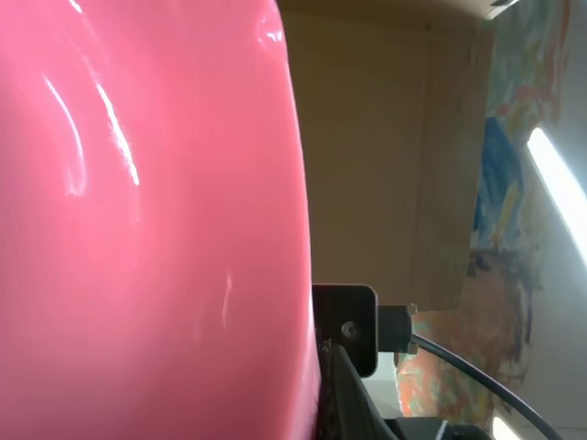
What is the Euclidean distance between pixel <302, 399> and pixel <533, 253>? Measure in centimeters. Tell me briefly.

Around 290.3 cm.

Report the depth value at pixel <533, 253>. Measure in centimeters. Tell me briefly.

Depth: 249.2 cm.

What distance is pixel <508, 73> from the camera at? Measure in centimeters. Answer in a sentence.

Its depth is about 231.2 cm.

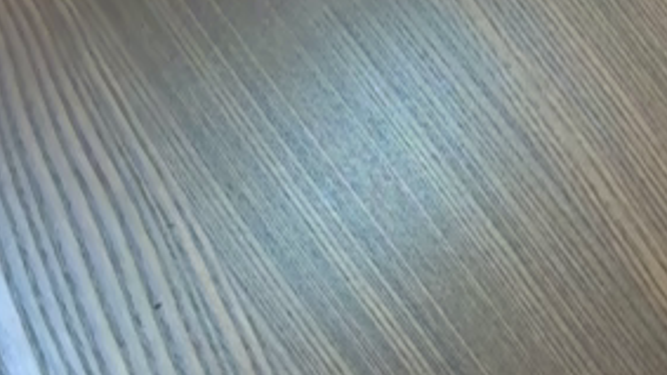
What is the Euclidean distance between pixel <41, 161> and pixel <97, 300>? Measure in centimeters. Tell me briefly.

Around 5.8 cm.

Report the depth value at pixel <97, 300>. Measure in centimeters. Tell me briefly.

Depth: 28.8 cm.

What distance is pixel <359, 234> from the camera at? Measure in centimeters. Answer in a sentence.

Its depth is about 27.7 cm.

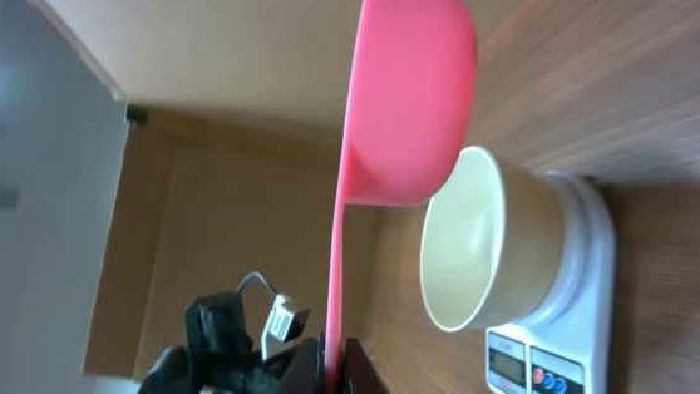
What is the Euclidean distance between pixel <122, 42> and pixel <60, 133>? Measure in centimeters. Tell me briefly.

Around 248.9 cm.

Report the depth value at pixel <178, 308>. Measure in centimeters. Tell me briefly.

Depth: 110.0 cm.

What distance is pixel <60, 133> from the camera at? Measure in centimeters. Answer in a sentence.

Its depth is about 274.6 cm.

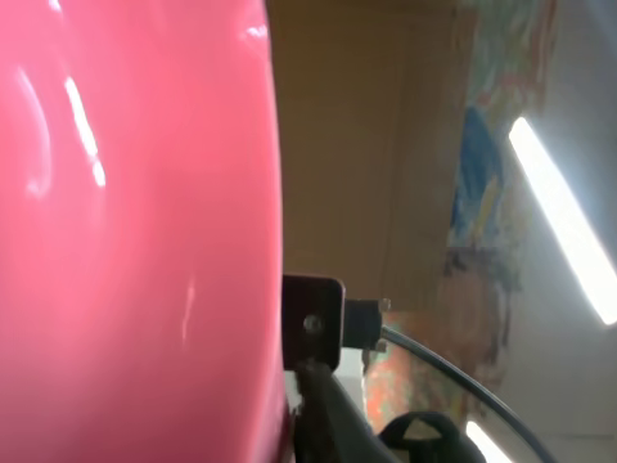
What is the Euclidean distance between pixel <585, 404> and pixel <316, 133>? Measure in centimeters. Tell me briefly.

Around 264.6 cm.

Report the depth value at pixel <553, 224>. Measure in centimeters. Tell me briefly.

Depth: 197.3 cm.

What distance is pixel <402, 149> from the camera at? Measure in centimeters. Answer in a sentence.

Its depth is about 83.6 cm.

